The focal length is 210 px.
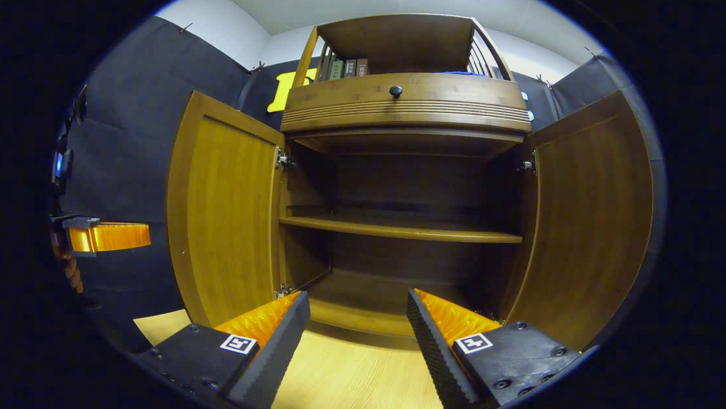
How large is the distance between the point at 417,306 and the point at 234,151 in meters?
0.365

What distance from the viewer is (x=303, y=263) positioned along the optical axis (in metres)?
0.588

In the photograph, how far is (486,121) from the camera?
1.049 feet

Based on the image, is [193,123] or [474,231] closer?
[193,123]

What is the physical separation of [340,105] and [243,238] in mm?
373

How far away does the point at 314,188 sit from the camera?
0.639 metres

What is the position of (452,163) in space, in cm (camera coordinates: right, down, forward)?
(33.6, -17.1, 71.3)

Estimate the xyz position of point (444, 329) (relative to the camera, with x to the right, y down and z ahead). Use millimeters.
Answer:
(43, 74, 84)

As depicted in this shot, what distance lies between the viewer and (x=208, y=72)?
2.065 ft

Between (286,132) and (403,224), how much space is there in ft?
1.238

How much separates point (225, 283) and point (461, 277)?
0.770 metres

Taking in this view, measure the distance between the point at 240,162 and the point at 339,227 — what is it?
236 millimetres

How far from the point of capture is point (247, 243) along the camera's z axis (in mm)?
353

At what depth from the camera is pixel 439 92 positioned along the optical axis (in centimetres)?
34.9

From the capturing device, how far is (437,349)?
0.069 meters

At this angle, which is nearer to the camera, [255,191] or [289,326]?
[289,326]

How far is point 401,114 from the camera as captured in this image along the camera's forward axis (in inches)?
14.57

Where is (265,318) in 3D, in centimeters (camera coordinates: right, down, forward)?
(-5.7, 7.7, 9.6)

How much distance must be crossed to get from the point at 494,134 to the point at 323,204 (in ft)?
1.856

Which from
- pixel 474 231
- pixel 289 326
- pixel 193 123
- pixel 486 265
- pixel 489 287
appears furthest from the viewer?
pixel 486 265

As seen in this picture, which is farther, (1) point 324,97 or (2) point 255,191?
(1) point 324,97

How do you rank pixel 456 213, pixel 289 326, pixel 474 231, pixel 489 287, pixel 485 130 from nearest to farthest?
pixel 289 326 → pixel 485 130 → pixel 474 231 → pixel 489 287 → pixel 456 213

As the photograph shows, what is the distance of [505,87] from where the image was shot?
11.94 inches
